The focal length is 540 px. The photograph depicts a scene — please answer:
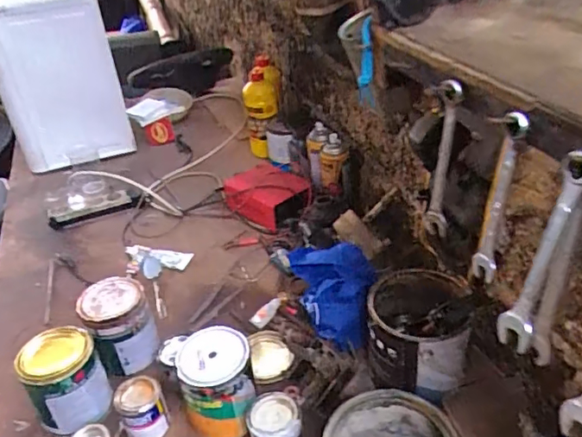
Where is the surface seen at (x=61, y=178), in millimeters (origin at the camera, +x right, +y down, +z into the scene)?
(-608, -106, 1428)

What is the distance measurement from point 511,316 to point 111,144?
1233 millimetres

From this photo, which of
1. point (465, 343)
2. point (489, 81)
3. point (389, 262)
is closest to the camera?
point (489, 81)

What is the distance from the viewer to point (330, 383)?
0.80 m

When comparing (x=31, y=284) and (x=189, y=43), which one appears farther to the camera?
(x=189, y=43)

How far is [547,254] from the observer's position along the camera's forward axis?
1.112 feet

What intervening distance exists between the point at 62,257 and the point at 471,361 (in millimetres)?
861

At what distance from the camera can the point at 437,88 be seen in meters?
0.42

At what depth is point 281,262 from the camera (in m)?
1.09

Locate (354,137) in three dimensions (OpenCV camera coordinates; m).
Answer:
(0.133, -0.170, 1.131)

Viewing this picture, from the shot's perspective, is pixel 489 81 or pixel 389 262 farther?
pixel 389 262

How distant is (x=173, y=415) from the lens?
826 millimetres

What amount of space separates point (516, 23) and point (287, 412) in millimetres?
551

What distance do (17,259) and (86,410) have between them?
534 mm

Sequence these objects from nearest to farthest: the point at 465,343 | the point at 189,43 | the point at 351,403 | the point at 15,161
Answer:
the point at 351,403, the point at 465,343, the point at 15,161, the point at 189,43

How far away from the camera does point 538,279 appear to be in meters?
0.35

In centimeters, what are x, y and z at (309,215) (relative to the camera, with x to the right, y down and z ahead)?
(4.0, -0.6, 114.7)

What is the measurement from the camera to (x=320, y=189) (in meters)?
1.18

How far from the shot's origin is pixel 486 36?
42.4 centimetres

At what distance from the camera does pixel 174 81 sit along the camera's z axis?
1.55 meters

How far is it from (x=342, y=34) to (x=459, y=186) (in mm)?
322

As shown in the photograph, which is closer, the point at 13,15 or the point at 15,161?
the point at 13,15

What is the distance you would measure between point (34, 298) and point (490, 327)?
0.87 metres
